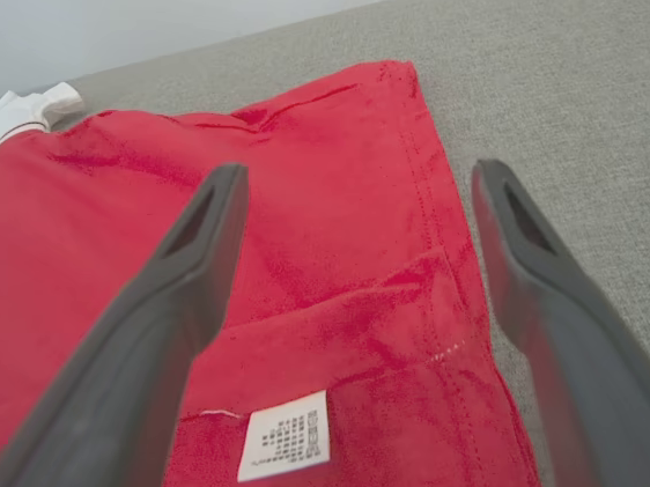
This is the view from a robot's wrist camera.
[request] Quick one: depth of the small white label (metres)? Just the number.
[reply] 0.179
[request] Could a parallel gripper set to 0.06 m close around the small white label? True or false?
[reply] true
